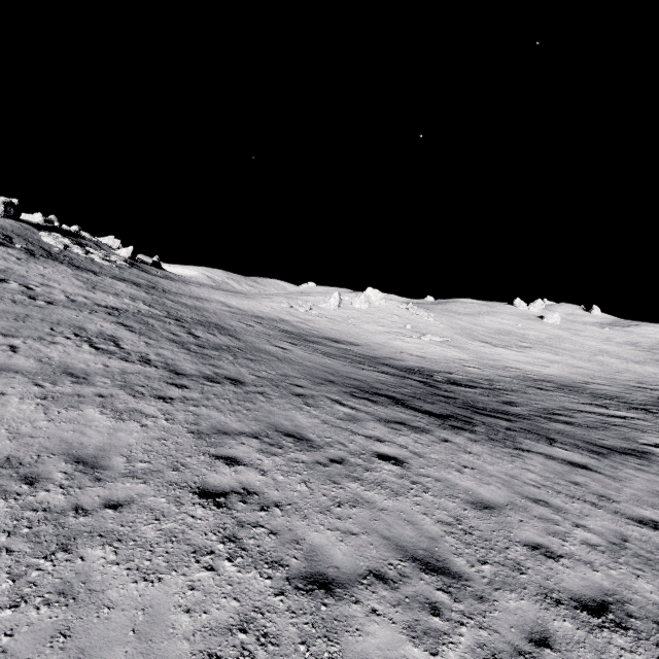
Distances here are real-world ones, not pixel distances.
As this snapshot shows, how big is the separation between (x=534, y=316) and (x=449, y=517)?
3292 inches

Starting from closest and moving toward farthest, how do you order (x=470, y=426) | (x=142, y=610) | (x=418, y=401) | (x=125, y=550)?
(x=142, y=610), (x=125, y=550), (x=470, y=426), (x=418, y=401)

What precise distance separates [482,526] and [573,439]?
32.0ft

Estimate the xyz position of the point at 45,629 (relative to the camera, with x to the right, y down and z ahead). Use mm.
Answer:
(-2653, 2808, 3082)

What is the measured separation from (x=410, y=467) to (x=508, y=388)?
17.5m

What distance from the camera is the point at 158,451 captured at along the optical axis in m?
6.22

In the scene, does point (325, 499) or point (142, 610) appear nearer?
point (142, 610)

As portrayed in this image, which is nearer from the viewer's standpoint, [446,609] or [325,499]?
[446,609]

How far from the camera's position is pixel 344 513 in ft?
18.3

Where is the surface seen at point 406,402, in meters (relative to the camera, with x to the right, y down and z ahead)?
(3.13, 2.96, 13.43)

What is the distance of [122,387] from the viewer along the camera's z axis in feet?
28.5

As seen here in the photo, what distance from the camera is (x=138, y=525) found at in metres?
4.46

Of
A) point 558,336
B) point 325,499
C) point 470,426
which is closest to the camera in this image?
point 325,499

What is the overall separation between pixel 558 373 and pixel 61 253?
49.7 m

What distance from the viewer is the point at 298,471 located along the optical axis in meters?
6.55

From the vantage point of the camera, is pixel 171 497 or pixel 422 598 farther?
pixel 171 497

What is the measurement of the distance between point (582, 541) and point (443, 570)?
11.4 feet

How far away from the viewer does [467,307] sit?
73.9m

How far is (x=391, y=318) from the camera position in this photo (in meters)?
44.2

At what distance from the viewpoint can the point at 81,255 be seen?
34688 mm

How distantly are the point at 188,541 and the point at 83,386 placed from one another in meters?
5.90

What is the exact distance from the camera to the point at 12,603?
3.23 metres

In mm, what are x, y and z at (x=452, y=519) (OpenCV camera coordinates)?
(2258, 3486, 6047)
